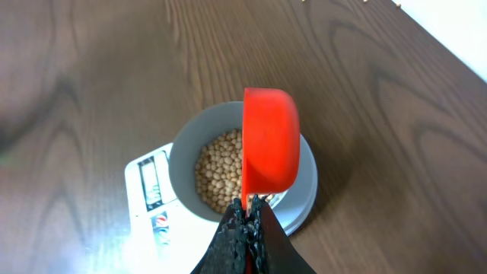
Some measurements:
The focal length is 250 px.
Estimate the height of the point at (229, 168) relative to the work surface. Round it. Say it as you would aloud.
Five centimetres
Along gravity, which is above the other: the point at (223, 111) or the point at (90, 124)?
The point at (223, 111)
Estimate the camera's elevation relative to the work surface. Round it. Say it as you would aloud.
Twenty-nine centimetres
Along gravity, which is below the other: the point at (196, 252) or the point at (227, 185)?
The point at (196, 252)
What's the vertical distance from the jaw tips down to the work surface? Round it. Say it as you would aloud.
Nineteen centimetres
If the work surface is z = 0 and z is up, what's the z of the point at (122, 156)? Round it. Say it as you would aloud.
Zero centimetres
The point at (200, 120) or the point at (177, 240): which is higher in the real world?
The point at (200, 120)
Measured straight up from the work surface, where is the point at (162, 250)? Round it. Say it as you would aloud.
Two centimetres
